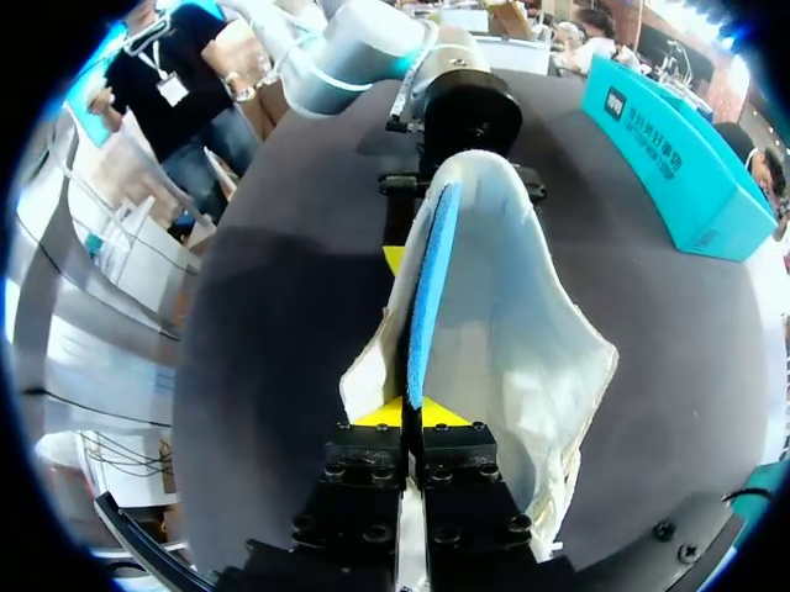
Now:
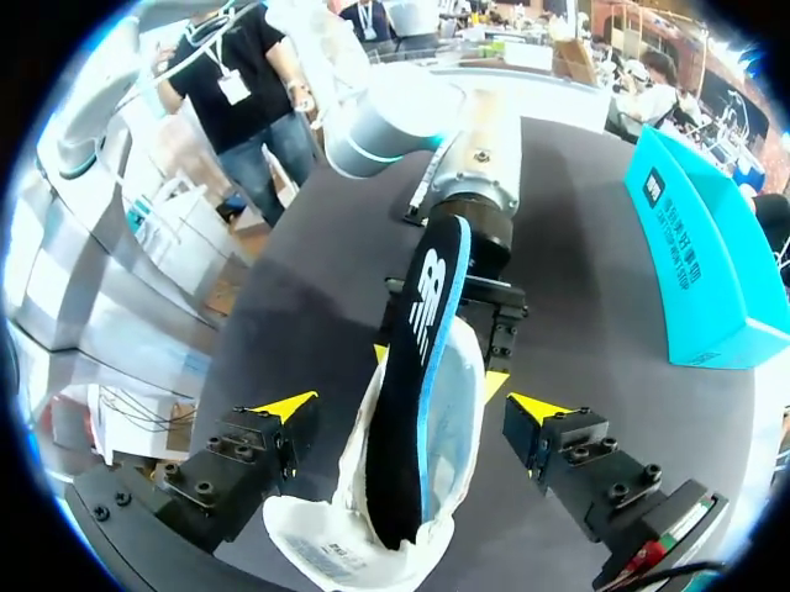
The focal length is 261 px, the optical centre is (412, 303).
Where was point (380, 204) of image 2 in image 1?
[346, 146]
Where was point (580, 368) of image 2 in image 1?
[603, 257]
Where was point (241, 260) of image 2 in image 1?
[198, 270]
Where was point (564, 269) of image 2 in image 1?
[553, 173]
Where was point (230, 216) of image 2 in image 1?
[181, 236]
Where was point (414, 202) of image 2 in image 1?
[394, 112]
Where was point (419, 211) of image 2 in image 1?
[401, 118]
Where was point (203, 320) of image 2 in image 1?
[168, 334]
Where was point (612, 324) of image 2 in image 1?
[615, 217]
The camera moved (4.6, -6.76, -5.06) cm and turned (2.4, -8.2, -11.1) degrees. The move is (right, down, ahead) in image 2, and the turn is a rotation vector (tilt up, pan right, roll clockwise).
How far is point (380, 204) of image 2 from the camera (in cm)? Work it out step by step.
Same point in image 1: (346, 146)
Lens distortion: too large to triangulate
Depth by eye ≈ 39.1 cm
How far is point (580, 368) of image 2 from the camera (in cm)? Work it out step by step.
Same point in image 1: (603, 257)
Lens distortion: too large to triangulate
Depth by eye ≈ 23.2 cm
